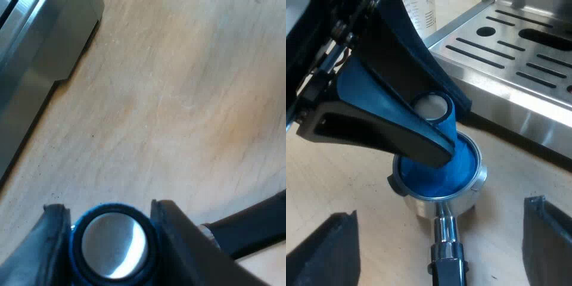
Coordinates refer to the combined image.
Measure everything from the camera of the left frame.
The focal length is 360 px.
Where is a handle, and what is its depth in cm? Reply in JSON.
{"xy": [253, 229], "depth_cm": 18.1}
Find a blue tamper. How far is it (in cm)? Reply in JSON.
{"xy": [113, 244], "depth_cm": 9.9}
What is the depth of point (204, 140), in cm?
23.6
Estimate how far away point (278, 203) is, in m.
0.19
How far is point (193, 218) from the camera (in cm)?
21.6
